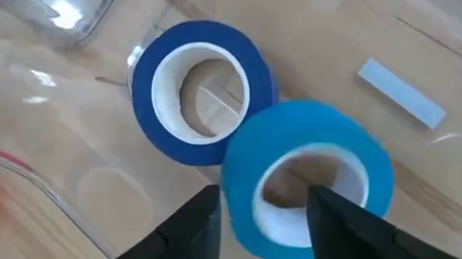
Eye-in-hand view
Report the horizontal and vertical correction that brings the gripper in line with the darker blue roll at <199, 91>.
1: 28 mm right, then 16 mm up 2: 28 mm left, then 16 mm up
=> 2
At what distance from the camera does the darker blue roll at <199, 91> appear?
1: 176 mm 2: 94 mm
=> 1
